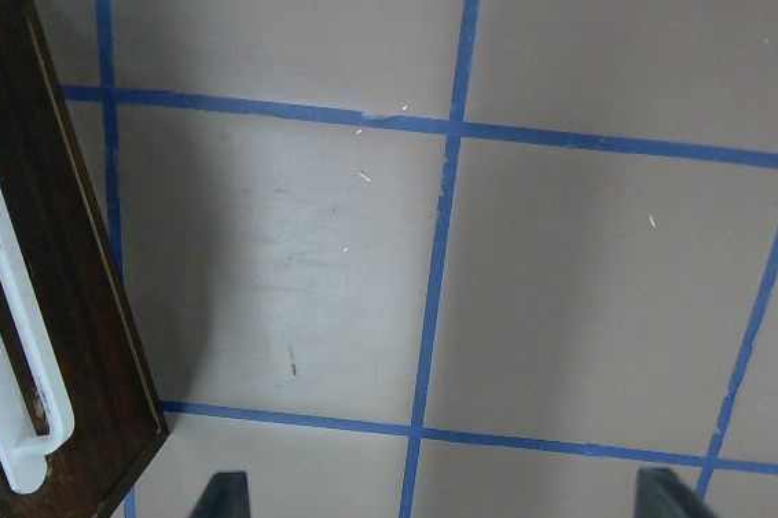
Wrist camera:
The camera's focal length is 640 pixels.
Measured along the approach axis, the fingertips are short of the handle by 16.4cm.
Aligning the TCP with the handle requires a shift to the left.
